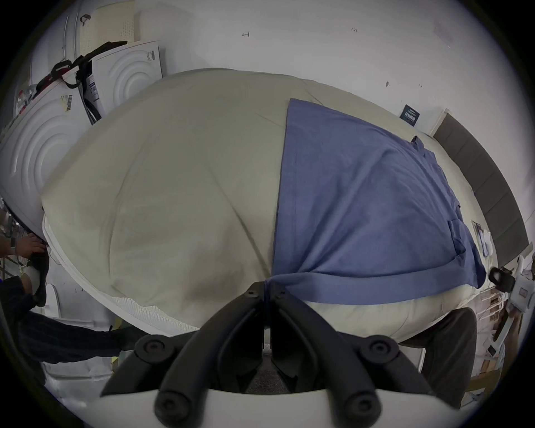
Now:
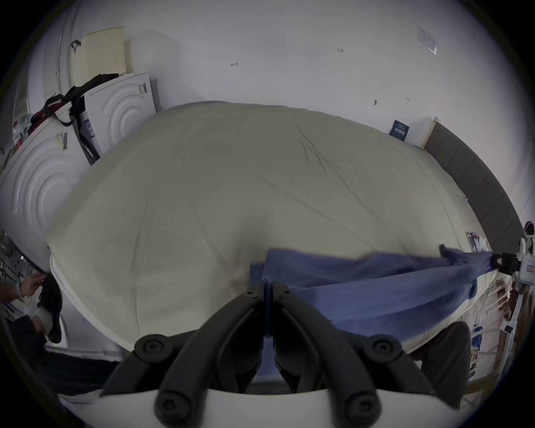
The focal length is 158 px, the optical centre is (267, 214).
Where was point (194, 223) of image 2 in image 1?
[192, 152]
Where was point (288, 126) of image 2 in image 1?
[297, 89]
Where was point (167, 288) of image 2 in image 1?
[150, 214]
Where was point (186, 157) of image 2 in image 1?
[191, 104]
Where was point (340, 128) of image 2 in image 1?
[350, 99]
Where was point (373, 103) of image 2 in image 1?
[384, 84]
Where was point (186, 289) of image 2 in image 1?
[171, 214]
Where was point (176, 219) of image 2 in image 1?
[173, 150]
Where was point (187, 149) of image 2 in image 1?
[193, 99]
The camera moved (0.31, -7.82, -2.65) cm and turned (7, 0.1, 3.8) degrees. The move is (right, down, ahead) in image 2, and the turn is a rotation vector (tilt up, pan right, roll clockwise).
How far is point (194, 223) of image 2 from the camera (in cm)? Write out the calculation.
In image 1: (192, 152)
Lens distortion: too large to triangulate
Depth by eye ≈ 25.6 cm
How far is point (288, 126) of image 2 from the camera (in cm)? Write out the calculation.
In image 1: (297, 89)
Lens distortion: too large to triangulate
Depth by eye ≈ 55.9 cm
